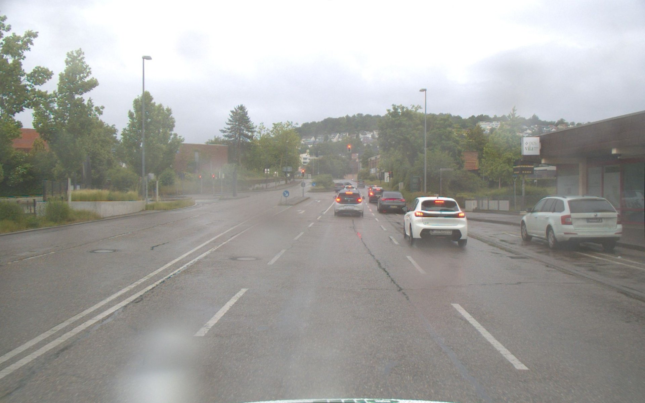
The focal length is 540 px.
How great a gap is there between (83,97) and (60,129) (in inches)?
76.6

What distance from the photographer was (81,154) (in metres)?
24.7

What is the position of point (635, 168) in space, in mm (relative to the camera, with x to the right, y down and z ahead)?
(13100, -1195, 23105)

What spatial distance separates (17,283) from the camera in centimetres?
886

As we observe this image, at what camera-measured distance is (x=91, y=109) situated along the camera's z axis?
2536cm

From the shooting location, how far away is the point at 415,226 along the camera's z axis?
16.0m

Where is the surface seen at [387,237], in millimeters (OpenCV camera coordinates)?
(1978, 1237, 17924)

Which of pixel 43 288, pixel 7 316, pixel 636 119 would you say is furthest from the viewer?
pixel 636 119

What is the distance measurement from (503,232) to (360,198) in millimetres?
12760

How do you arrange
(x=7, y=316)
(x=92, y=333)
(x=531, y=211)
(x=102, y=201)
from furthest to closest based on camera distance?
(x=102, y=201)
(x=531, y=211)
(x=7, y=316)
(x=92, y=333)

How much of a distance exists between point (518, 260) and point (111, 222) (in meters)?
16.8

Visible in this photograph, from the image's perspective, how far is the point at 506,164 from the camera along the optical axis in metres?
62.2

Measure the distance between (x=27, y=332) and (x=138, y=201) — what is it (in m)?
29.0

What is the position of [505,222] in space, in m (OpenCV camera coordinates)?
(8.45, 1.10, 25.86)

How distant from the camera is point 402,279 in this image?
9.82 meters

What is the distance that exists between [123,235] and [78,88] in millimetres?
10697

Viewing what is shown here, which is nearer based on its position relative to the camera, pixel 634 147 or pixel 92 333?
pixel 92 333

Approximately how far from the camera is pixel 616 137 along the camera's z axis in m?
20.6

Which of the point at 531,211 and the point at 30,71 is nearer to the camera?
the point at 531,211

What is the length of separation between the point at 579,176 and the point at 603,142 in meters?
5.18

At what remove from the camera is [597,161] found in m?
25.3

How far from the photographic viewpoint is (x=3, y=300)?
7.61 meters

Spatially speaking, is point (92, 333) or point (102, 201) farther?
point (102, 201)
